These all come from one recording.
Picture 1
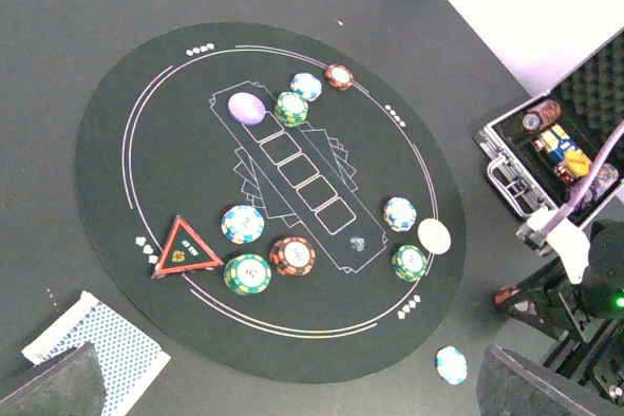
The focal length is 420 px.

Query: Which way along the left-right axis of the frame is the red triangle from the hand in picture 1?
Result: left
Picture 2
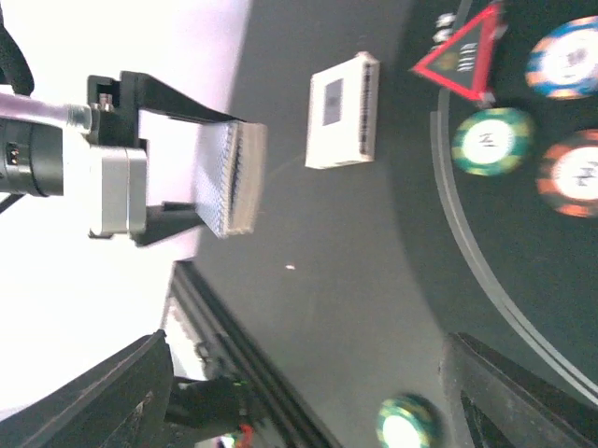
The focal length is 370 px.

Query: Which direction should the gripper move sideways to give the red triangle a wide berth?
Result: left
